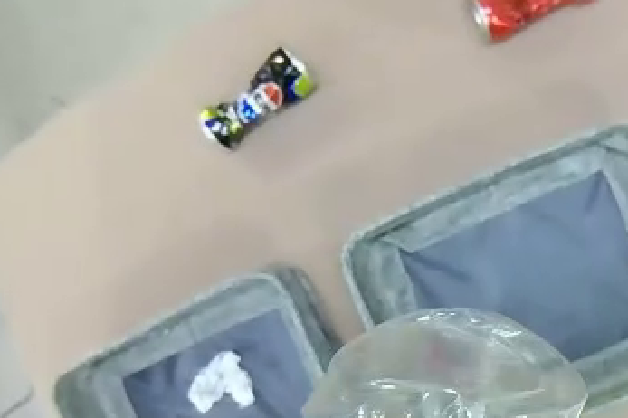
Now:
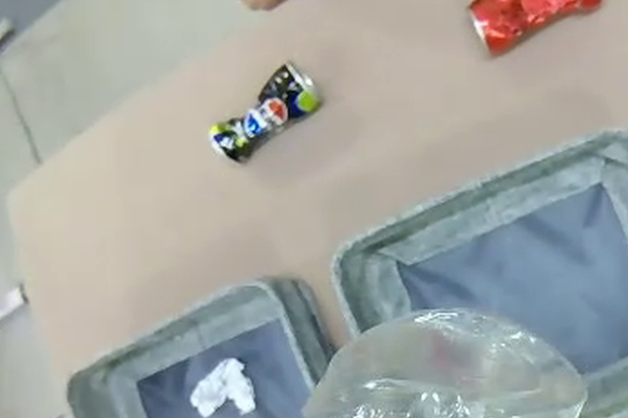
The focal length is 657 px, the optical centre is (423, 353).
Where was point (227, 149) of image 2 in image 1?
[219, 134]
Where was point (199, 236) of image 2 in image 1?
[187, 225]
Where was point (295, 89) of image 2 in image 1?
[293, 73]
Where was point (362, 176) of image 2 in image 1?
[360, 163]
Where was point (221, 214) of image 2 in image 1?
[210, 202]
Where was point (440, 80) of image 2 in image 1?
[439, 66]
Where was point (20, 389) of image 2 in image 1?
out of view
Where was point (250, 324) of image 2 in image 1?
[245, 315]
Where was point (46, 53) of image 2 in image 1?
out of view
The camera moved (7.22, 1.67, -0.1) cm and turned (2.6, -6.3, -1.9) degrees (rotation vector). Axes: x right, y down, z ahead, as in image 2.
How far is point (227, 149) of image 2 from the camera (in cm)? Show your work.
Same point in image 1: (219, 134)
Lens distortion: too large to triangulate
Depth ≈ 60.6 cm
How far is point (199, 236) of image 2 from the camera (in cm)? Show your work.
Same point in image 1: (187, 225)
Lens distortion: too large to triangulate
Depth ≈ 67.2 cm
